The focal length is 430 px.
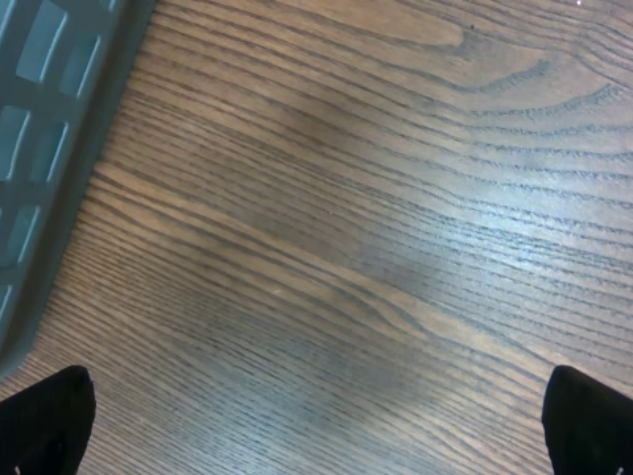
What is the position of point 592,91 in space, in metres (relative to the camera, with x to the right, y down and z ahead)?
(0.124, -0.065, 0.192)

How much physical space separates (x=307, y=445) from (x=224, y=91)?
0.182 metres

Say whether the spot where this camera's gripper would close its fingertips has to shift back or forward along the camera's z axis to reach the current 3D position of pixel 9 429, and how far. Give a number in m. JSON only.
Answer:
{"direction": "back", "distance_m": 0.027}

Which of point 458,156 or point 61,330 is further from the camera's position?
point 61,330

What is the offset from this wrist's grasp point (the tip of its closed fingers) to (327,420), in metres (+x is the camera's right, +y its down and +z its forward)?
(0.008, 0.057, 0.118)

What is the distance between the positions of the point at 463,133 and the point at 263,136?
95mm

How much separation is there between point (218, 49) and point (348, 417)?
7.63 inches

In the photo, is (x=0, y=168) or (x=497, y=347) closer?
(x=0, y=168)

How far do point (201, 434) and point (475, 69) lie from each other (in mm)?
226

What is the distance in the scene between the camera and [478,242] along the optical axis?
0.659 feet

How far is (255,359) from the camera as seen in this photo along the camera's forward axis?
21.6cm

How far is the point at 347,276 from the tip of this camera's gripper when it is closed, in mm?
116

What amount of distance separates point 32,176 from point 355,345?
0.157 m

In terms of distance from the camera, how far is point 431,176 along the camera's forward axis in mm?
202

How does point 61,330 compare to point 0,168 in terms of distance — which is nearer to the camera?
point 0,168

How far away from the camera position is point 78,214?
22.4 cm

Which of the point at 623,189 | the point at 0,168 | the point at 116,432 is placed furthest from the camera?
the point at 116,432

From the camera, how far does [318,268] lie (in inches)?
8.28

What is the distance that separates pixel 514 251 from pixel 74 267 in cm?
22.3

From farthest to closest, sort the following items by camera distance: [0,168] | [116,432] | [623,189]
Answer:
[116,432], [623,189], [0,168]

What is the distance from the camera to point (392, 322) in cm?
20.7

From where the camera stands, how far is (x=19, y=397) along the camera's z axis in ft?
0.244

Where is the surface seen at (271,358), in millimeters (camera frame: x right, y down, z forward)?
(-23, 61, 215)

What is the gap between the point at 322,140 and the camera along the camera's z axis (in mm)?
208

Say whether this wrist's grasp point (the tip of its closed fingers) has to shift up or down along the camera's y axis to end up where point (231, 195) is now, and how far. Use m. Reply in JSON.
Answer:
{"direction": "up", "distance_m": 0.055}

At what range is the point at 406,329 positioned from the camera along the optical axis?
0.677 ft

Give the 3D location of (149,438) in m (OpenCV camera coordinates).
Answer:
(-0.089, 0.107, 0.225)
